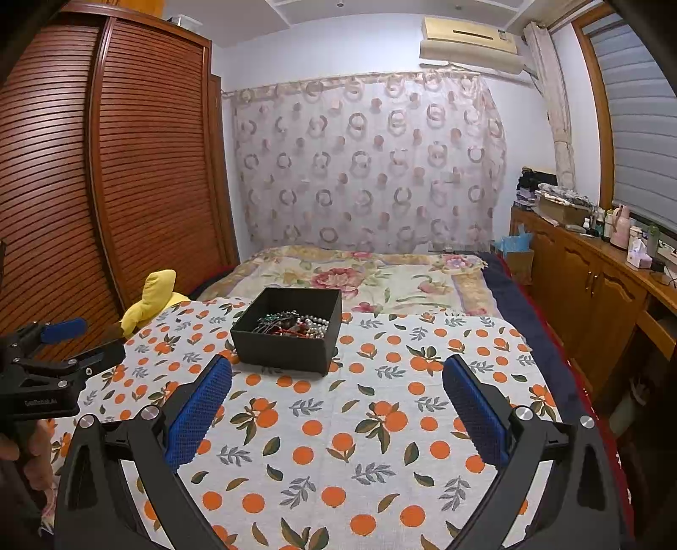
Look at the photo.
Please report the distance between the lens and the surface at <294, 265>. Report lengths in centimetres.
approximately 138.4 centimetres
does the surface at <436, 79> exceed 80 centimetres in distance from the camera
yes
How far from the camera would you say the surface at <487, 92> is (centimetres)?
approximately 139.5 centimetres
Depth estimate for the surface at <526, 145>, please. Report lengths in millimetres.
approximately 1506 millimetres
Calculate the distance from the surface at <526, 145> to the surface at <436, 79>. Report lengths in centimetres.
approximately 91.1 centimetres
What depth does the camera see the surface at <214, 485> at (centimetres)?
approximately 17.3 centimetres
